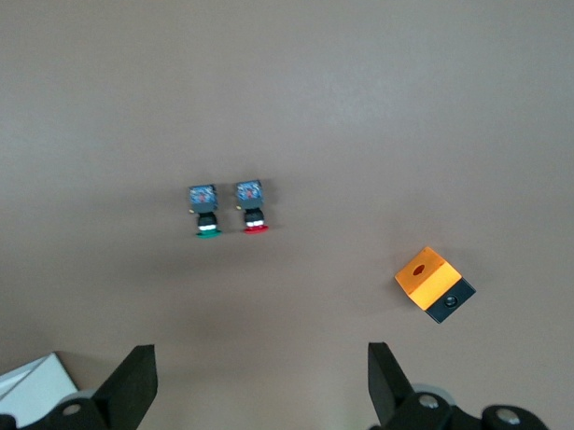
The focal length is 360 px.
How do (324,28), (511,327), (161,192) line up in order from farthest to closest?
1. (511,327)
2. (161,192)
3. (324,28)

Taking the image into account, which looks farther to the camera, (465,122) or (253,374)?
(253,374)

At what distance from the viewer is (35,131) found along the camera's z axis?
537 millimetres

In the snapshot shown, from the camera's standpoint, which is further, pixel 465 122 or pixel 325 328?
pixel 325 328

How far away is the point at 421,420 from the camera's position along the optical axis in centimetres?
9.6

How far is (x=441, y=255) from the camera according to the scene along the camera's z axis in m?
0.570

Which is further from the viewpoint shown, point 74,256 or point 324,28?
point 74,256

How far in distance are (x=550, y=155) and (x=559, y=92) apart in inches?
3.46

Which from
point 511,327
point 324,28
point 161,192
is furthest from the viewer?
point 511,327

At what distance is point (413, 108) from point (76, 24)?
49.0cm

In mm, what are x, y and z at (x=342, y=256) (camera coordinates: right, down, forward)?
(87, 65, 574)

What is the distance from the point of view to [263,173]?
0.547 meters

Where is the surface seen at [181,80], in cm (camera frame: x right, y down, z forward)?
(-15.1, -19.3, 51.7)

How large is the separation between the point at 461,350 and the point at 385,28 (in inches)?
20.72

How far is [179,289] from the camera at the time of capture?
591mm

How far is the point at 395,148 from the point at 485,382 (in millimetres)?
443

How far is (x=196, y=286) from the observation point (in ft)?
1.933

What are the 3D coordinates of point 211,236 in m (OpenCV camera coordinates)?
(-0.114, 0.032, 0.544)

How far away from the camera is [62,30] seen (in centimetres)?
50.4

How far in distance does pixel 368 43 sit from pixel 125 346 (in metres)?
0.619

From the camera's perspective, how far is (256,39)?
1.650 feet

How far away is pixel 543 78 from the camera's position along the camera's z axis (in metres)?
0.508

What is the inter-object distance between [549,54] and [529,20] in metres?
0.055
